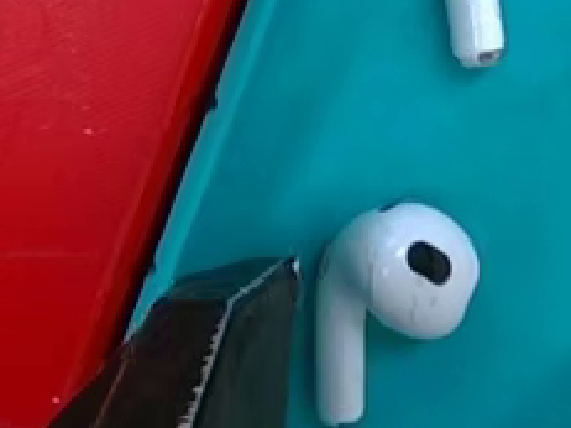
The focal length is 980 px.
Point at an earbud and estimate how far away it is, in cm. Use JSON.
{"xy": [401, 265], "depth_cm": 10.5}
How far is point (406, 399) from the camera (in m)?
0.118
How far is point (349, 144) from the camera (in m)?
0.108
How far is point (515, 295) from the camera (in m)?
0.116
